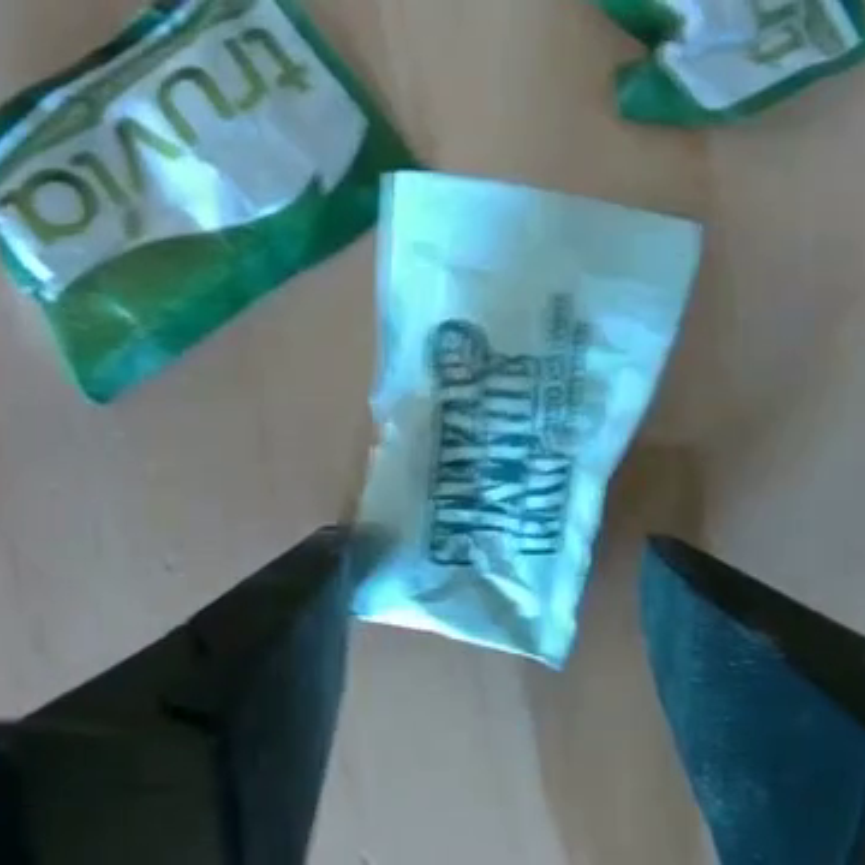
Prompt: with the green Truvia packet at column 154, row 195 stationary, does the gripper need to move left to line up with it?
(A) No (B) Yes
Response: B

Prompt: Is the gripper's aim off from the white Stevia packet by more than 40 mm?
(A) No (B) Yes
Response: A

Prompt: To land on the green Truvia packet at column 154, row 195, should the white Stevia packet at column 520, row 421 move up or down on screen?
(A) down (B) up
Response: B

